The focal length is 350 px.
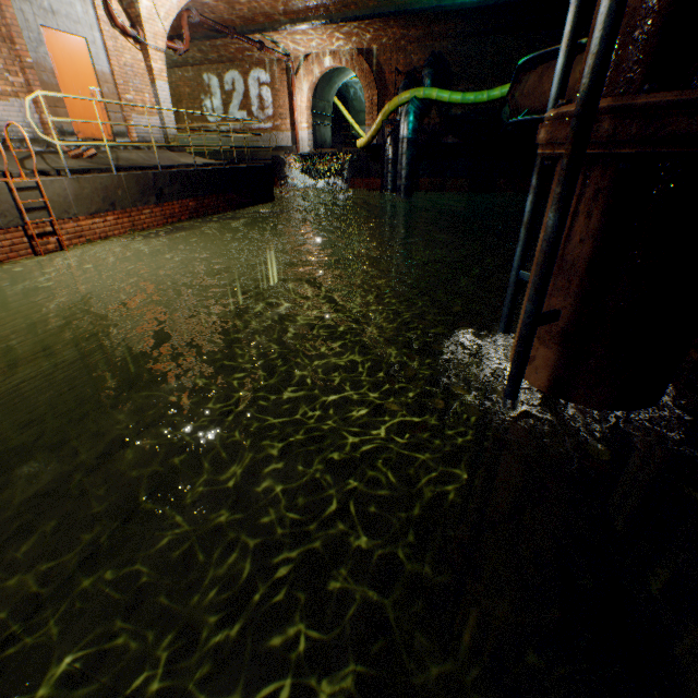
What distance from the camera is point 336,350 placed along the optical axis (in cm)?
1142

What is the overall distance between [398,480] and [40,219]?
804 cm

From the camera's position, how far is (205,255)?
10.2 m

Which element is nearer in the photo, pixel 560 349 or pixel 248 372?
pixel 560 349

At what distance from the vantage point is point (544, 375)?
2.46 m

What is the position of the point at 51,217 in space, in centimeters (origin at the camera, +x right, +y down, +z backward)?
(-539, -238, -633)

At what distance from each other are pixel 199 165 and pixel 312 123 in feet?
39.9

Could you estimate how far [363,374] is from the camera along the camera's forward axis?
405 inches

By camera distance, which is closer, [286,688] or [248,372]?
[286,688]

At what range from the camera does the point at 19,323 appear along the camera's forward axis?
6.15 meters

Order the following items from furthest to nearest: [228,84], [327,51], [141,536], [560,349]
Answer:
[228,84]
[327,51]
[141,536]
[560,349]

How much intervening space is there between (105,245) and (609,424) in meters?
8.98

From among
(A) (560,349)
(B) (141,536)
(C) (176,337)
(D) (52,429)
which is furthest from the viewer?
(C) (176,337)

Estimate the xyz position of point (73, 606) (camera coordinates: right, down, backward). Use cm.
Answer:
(-387, 363, -491)

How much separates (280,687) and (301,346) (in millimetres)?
8398

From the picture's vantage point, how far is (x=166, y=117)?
1066cm

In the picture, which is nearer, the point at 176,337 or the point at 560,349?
the point at 560,349

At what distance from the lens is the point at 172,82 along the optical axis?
762 inches

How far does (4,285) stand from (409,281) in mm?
13777

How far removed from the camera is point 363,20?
1192cm

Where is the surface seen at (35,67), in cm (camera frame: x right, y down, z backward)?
(-679, -610, -755)

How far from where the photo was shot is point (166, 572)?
215 inches

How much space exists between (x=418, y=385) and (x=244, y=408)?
693 cm
